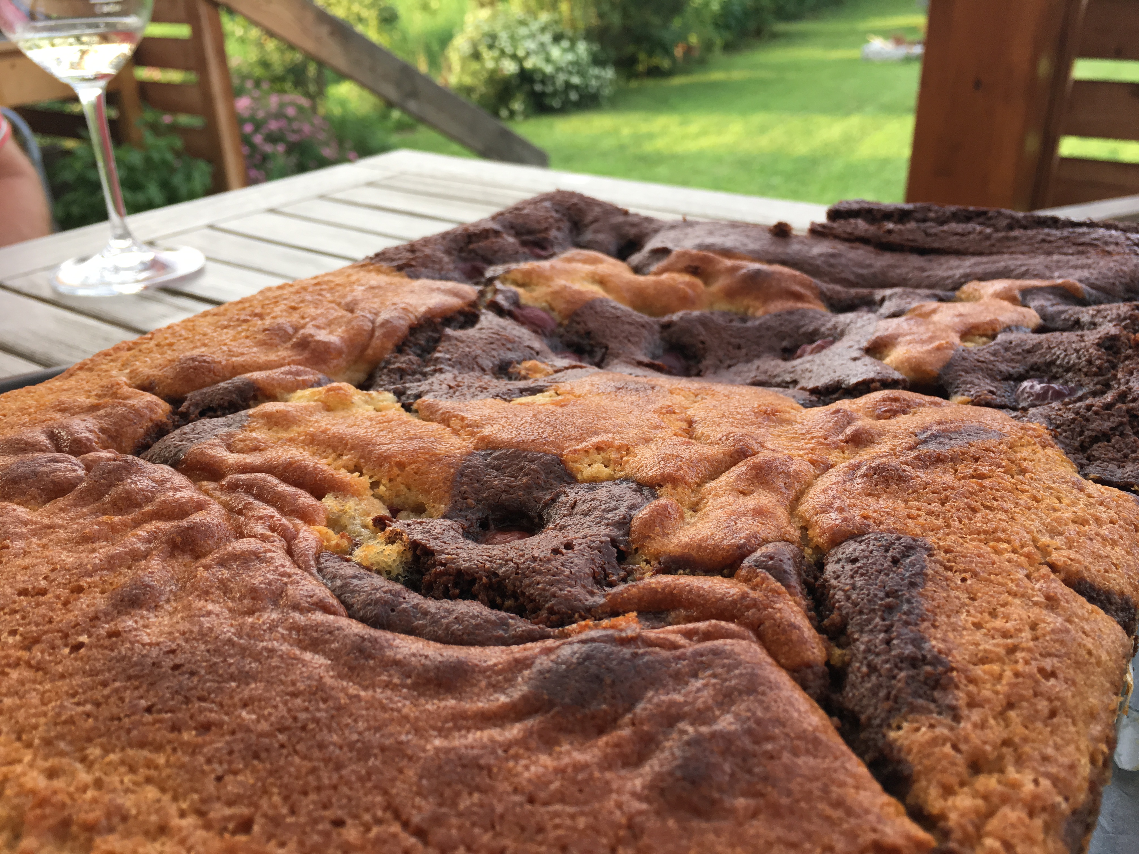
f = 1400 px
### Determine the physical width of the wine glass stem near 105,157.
0.9 centimeters

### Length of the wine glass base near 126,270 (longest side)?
7.3 centimeters

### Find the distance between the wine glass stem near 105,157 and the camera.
63.7 centimeters

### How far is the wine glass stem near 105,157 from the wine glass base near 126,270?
5.3 centimeters

